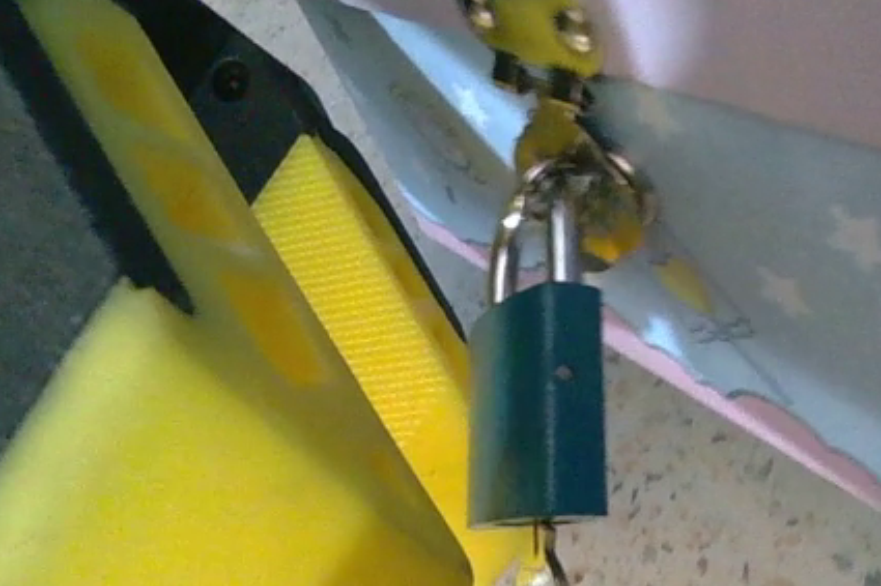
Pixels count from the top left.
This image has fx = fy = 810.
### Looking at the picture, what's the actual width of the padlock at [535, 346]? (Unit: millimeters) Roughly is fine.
15

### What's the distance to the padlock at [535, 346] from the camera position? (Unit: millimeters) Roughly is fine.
84

